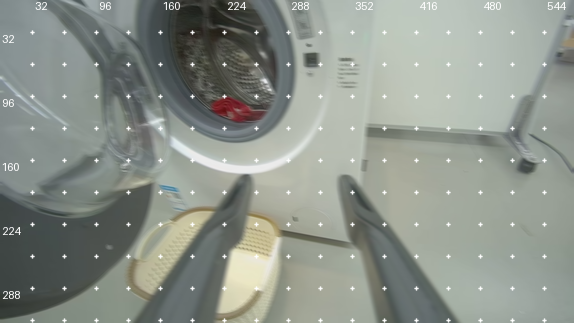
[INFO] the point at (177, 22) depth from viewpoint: 475 millimeters
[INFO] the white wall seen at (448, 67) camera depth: 735 millimeters
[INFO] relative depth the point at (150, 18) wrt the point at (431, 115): -473 millimeters
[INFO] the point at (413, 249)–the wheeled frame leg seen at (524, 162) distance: 557 millimeters
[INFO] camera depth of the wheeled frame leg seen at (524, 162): 700 millimeters
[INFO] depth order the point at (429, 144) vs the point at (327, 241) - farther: The point at (429, 144)
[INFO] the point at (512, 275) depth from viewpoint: 454 millimeters
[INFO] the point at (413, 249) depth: 533 millimeters
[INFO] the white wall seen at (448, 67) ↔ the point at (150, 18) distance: 871 millimeters
